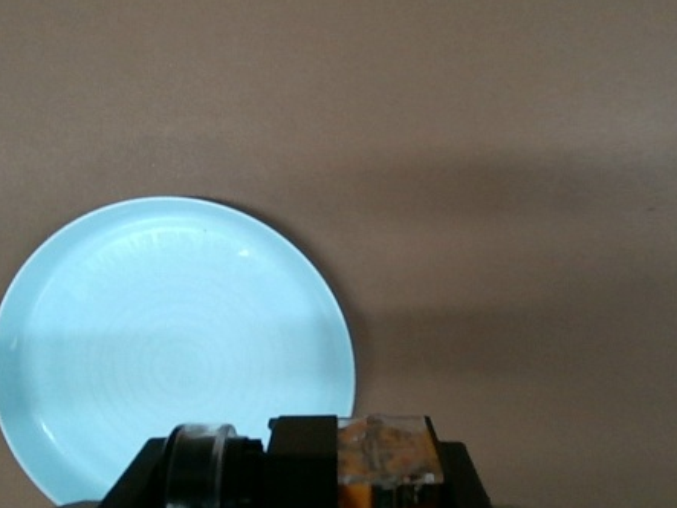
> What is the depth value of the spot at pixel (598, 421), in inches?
Approx. 12.9 inches.
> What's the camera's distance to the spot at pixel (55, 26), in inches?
Approx. 11.5 inches.
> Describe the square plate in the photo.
The plate is round, not square, and it is light blue.
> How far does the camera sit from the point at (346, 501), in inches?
Approx. 5.0 inches.
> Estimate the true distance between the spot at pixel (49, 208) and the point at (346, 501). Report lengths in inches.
Approx. 9.6 inches.
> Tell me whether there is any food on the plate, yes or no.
No, it's empty.
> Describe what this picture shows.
A round light blue plate sits on a plain brown surface, with the black gripper partly visible at the bottom edge.
